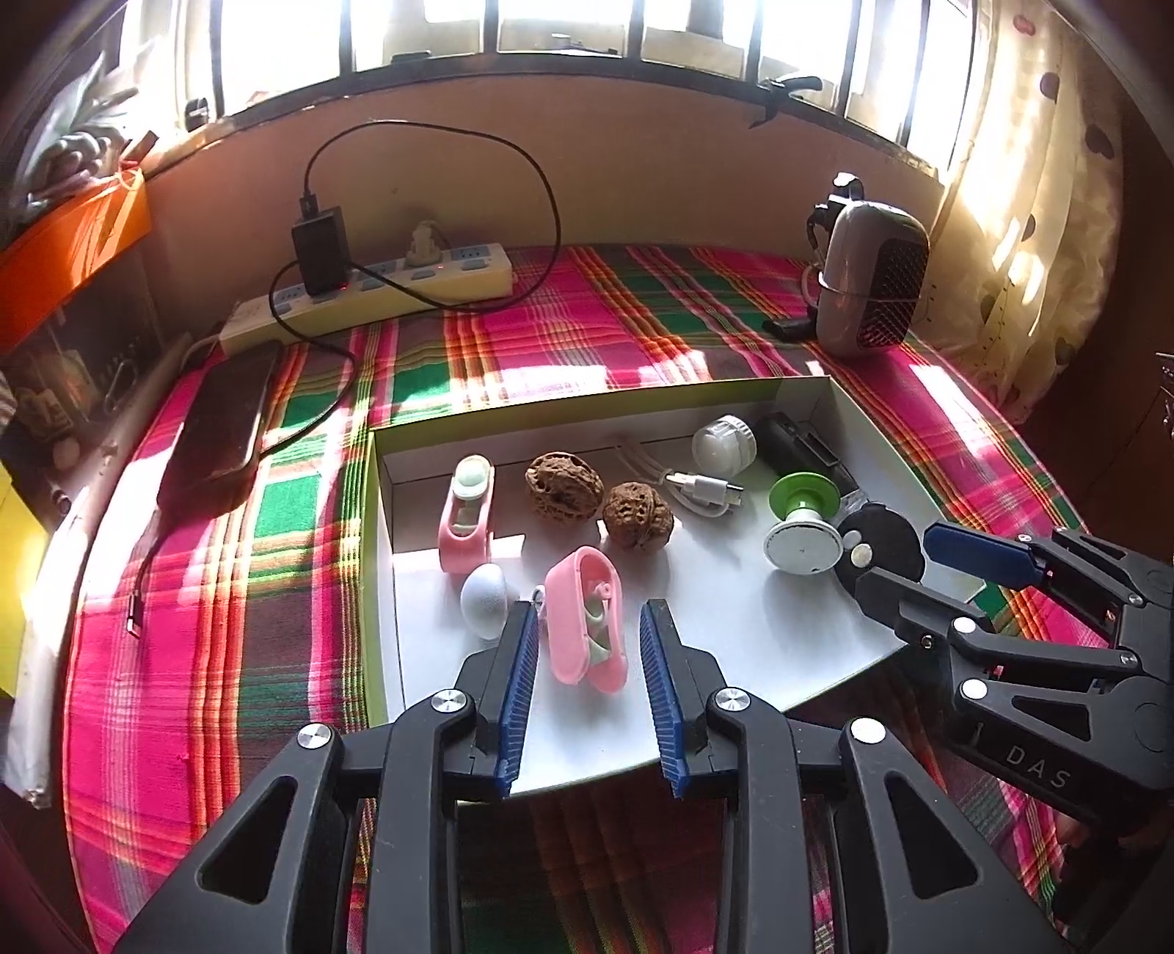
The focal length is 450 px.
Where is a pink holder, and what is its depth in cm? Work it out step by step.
Position in the image: (585, 574)
Opposite edges: (578, 549), (589, 682)
Size in pixels = sqrt((589 - 578)^2 + (682 - 549)^2) = 133 px
True size ≈ 4.5 cm
Distance from the camera = focal length * true size / size in pixels = 450 * 4.5 / 133 = 15.2 cm
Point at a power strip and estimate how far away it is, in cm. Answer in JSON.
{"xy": [475, 273], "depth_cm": 31.4}
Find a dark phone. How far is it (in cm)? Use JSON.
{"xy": [210, 472], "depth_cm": 18.5}
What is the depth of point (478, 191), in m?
0.36
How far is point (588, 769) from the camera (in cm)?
13.0
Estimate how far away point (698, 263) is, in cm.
42.7
